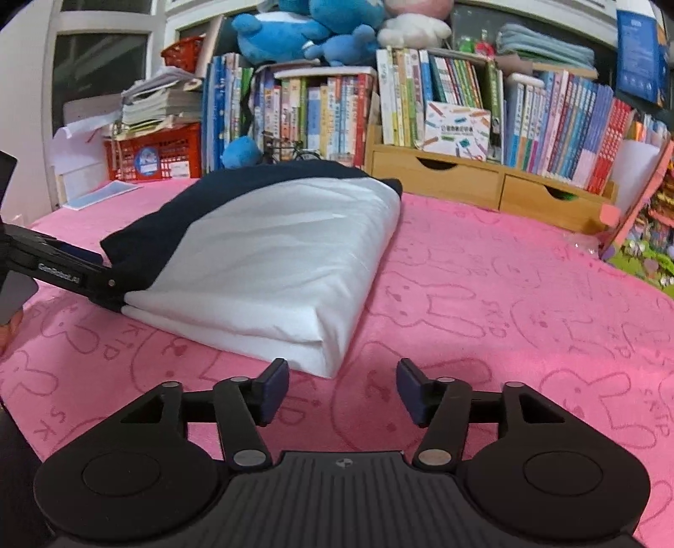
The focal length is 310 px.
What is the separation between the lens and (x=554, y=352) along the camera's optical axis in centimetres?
19.9

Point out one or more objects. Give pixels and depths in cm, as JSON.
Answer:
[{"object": "folded navy-and-white garment", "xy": [269, 253], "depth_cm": 21.8}, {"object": "pink rabbit-print towel", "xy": [485, 304], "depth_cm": 25.2}]

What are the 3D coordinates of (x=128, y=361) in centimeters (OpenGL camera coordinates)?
(-14.1, -4.6, -16.9)

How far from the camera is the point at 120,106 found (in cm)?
61.7

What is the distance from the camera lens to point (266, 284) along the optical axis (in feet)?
0.61

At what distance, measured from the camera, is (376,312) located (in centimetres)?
23.5

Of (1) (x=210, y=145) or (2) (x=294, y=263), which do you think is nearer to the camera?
(2) (x=294, y=263)

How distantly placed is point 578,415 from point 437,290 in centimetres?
15.8

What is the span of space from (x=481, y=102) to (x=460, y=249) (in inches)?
14.46

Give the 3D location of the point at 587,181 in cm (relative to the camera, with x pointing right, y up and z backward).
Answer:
(47.2, 21.2, -45.0)

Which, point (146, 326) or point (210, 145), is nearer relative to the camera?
point (146, 326)

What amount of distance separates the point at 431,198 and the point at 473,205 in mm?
78

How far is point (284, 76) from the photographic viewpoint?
1.673 ft

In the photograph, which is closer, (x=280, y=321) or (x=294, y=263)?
(x=280, y=321)

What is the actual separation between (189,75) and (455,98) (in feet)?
1.85

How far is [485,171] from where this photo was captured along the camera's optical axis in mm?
481

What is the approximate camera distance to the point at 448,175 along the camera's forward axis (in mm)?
503

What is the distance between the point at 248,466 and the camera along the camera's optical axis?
5.4cm
